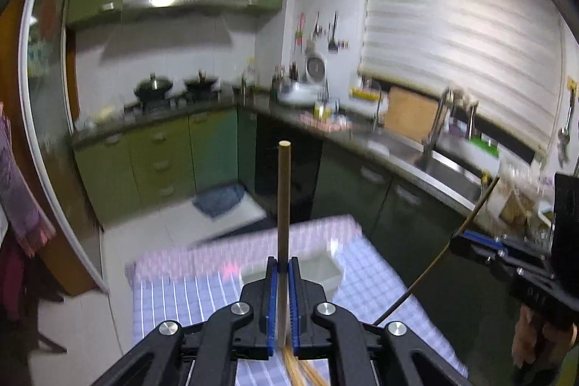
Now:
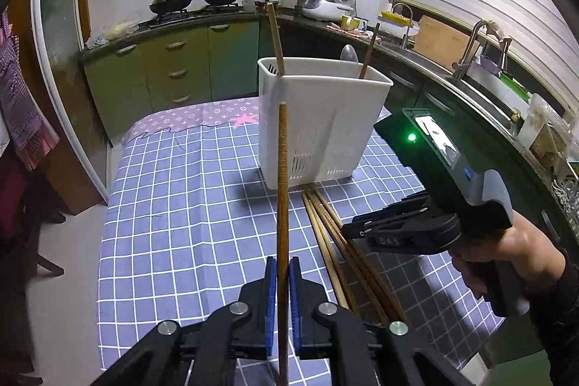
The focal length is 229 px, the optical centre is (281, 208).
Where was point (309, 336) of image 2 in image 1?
on the gripper
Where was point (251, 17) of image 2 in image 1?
[229, 104]
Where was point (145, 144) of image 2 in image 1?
[151, 289]
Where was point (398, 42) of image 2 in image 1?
[369, 122]
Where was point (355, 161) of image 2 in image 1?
hidden
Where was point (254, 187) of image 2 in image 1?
hidden
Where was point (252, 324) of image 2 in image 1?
on the gripper
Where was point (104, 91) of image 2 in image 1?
[94, 179]
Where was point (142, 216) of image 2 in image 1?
hidden
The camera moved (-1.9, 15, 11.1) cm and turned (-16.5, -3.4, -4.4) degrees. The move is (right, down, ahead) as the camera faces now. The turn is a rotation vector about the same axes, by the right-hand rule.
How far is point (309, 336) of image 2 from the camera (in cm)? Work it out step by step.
Match in image 1: it moves with the camera, so can't triangulate
Depth by eye: about 7.2 cm
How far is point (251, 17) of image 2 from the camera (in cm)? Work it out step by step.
Match in image 1: (229, 104)
Lens distortion: too large to triangulate
Depth by eye: about 121.6 cm
